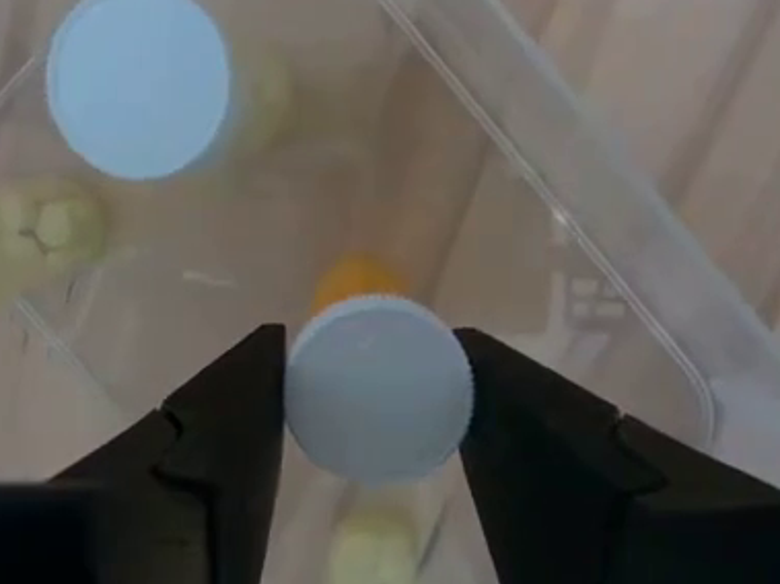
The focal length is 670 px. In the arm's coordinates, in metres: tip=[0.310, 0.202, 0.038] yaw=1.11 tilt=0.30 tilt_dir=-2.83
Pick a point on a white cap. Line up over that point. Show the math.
White cap: at (381, 385)
Going straight down, the gripper lands at: (381, 365)
Offset right in the picture ≈ 0.002 m
Offset up in the picture ≈ 0.004 m
Picture right, in the arm's axes = (cos(yaw), sin(yaw)) = (cos(1.11), sin(1.11)) = (0.445, 0.896)
Picture up, in the arm's axes = (-sin(yaw), cos(yaw)) = (-0.896, 0.445)
Move = offset right × picture right + offset up × picture up = 0.002 × (0.445, 0.896) + 0.004 × (-0.896, 0.445) = (-0.003, 0.004) m
New position = tip + move = (0.310, 0.202) + (-0.003, 0.004) = (0.307, 0.206) m
Length of the move = √((-0.003)² + 0.004²) = 0.005 m
Lined up already (within 0.02 m)? 0.005 < 0.02, so yes
